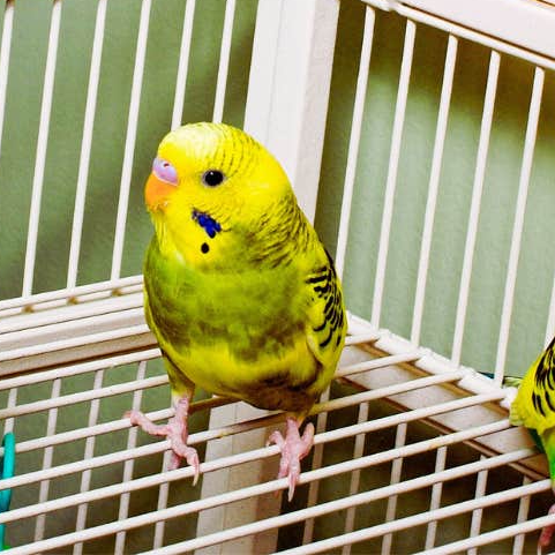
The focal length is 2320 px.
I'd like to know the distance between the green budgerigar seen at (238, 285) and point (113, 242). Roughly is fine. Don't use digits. Twenty-five centimetres.
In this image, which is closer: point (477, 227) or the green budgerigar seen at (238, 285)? The green budgerigar seen at (238, 285).
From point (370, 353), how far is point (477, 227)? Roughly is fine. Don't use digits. Six centimetres.
